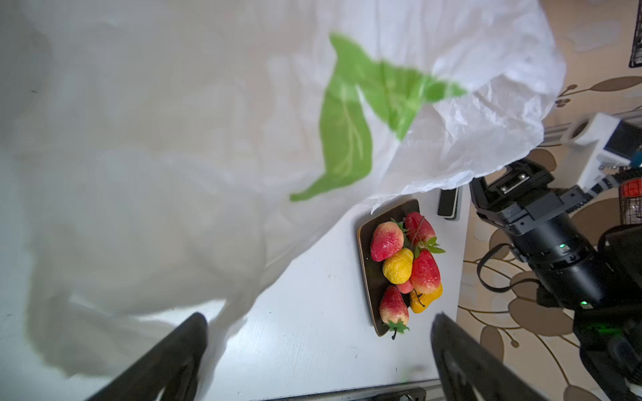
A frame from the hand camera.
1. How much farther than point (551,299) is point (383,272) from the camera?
15.7 cm
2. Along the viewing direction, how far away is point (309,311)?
33.7 cm
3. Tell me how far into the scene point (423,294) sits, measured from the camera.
43.3 cm
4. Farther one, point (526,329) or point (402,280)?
point (526,329)
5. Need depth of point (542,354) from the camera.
56.8 cm
